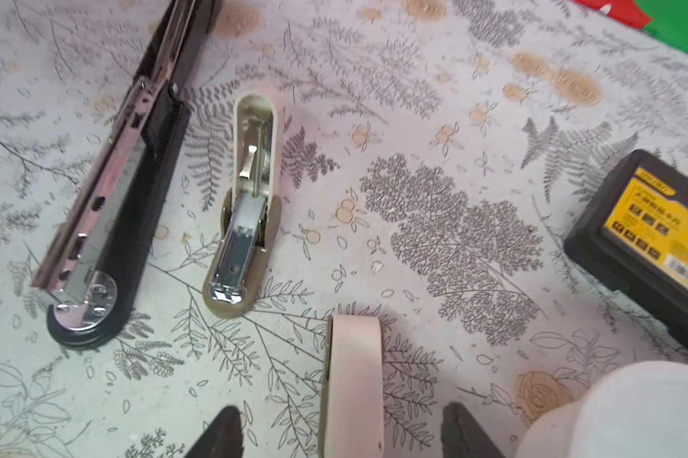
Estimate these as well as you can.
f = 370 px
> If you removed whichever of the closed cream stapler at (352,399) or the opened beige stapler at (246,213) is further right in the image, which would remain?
the opened beige stapler
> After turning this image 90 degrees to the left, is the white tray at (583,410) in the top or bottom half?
top
